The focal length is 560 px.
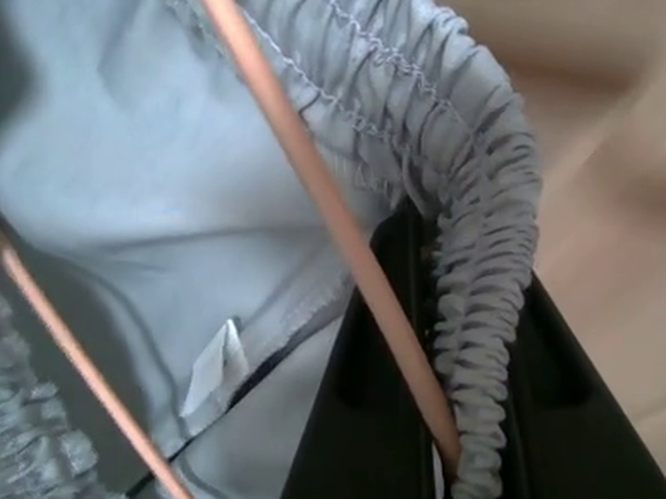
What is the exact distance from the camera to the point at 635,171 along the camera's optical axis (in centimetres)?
36.6

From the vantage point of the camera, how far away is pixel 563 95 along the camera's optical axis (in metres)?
0.336

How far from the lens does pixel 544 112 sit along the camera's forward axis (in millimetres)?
346

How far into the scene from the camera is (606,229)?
1.336ft

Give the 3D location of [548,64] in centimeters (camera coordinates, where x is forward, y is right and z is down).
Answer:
(32.4, 12.9, -11.1)

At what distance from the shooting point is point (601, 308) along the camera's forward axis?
18.08 inches

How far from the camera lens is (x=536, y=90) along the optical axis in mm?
336

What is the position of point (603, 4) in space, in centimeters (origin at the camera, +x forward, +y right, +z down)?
(29.1, 14.8, -13.5)

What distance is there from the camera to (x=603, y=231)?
16.11 inches

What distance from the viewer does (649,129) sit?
34.1 centimetres

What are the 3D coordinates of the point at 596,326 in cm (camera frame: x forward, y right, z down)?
(46.6, 23.1, 6.7)

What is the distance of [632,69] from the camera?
0.314 metres

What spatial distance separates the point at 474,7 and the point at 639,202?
190 millimetres
